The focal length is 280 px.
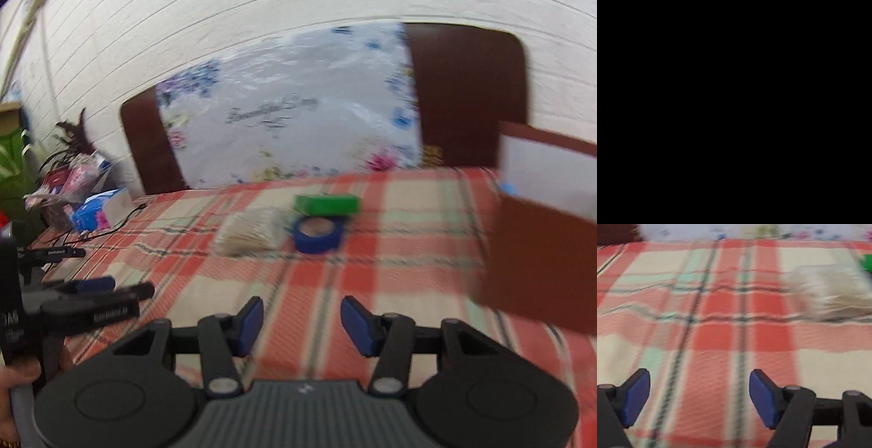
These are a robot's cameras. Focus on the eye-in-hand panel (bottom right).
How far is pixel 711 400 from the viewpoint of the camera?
17.6 centimetres

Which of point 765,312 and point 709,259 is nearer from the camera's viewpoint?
point 765,312

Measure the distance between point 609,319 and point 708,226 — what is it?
0.248 meters

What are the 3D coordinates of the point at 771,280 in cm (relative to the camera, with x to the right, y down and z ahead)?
(4.0, -5.9, 29.0)

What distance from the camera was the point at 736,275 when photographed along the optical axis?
29.8 centimetres

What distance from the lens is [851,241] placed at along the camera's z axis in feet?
1.253

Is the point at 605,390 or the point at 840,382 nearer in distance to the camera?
the point at 605,390

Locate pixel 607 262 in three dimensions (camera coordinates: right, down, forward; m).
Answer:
(-0.179, -0.102, 0.350)

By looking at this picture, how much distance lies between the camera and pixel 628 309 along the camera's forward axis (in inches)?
9.59

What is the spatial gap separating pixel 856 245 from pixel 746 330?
25.9 cm

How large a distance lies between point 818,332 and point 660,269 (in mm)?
202

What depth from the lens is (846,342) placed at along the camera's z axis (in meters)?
0.211

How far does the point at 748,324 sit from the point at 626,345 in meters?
0.103

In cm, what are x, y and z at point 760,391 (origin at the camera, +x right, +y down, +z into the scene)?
(1.2, 2.5, 12.1)

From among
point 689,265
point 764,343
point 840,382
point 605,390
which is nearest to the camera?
point 605,390

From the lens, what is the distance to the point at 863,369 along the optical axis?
0.188m

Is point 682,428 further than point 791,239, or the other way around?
point 791,239

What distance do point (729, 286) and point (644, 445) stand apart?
18.4cm

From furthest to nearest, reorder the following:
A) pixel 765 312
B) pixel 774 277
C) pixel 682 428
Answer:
pixel 774 277 → pixel 765 312 → pixel 682 428

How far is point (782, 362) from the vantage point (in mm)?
199

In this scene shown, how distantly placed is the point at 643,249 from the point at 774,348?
272 mm

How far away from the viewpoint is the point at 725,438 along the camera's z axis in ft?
0.500

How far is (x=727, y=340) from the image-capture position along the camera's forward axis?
22.0 cm
